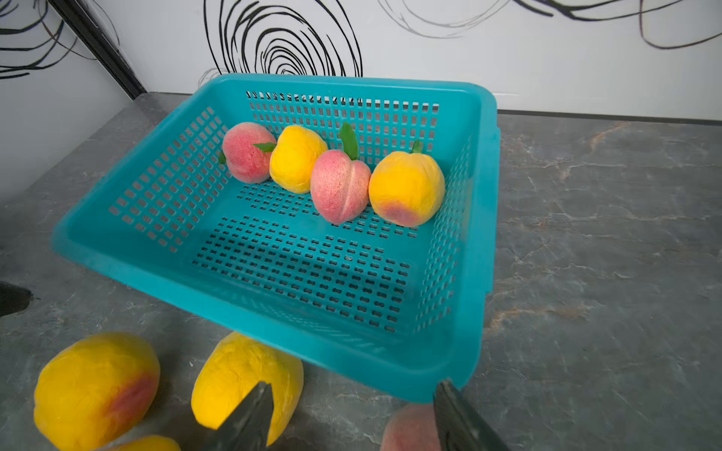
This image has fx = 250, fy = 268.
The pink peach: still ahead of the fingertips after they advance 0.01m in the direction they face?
yes
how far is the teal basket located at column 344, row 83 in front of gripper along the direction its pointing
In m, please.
0.258
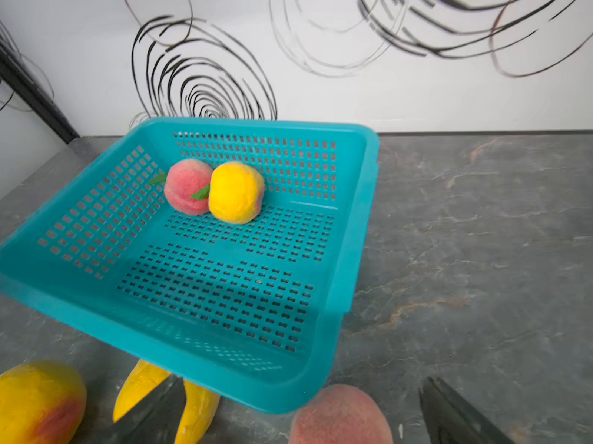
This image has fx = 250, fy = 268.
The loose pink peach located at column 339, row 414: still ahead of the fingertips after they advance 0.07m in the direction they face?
no
